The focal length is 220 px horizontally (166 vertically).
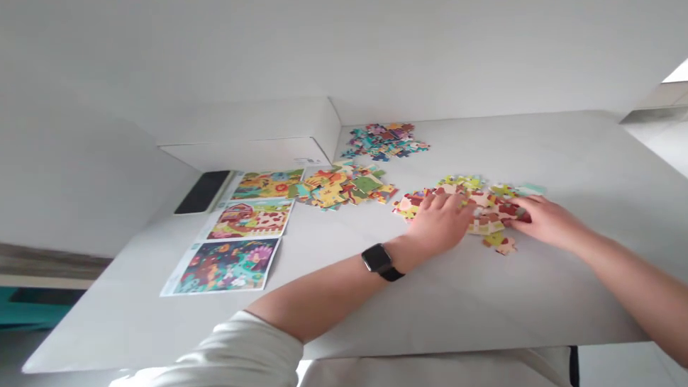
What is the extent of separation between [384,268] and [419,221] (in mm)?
107

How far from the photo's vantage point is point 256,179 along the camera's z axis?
2.202 ft

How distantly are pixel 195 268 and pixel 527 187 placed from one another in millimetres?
720

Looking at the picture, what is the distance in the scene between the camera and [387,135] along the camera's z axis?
646 mm

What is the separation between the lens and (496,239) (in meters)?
0.368

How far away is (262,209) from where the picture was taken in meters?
0.595

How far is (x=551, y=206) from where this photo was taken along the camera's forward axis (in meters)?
0.292

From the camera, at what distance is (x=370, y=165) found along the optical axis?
0.589m

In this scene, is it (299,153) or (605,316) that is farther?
(299,153)

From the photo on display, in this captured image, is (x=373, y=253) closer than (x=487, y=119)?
Yes

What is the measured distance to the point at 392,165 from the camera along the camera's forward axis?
0.572 m

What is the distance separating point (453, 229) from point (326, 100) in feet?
1.818

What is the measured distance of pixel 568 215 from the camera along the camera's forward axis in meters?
0.271

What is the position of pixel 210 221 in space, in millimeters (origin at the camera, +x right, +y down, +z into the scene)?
(-284, 81, 622)

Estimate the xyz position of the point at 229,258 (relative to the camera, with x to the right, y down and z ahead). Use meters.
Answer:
(-0.209, 0.168, 0.531)

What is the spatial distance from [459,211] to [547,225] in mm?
143

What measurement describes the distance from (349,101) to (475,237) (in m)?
0.662

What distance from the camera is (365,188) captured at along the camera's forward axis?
53.2 centimetres

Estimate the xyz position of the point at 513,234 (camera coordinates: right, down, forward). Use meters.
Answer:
(0.320, 0.109, 0.362)

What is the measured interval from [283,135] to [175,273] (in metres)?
0.441
